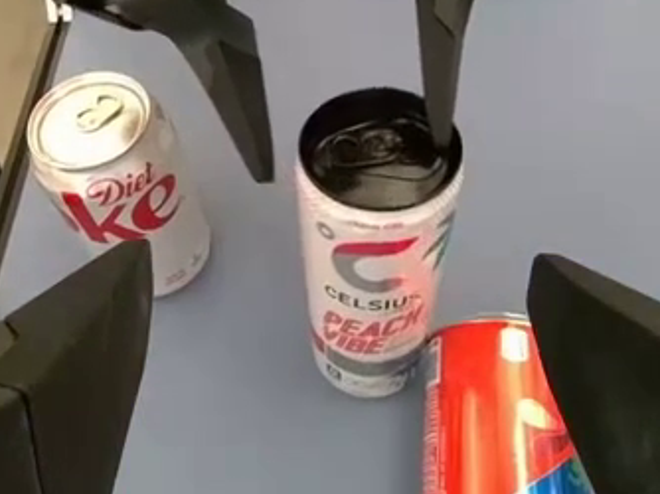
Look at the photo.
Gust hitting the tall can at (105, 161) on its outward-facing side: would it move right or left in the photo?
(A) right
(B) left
A
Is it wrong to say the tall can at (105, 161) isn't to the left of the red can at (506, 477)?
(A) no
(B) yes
B
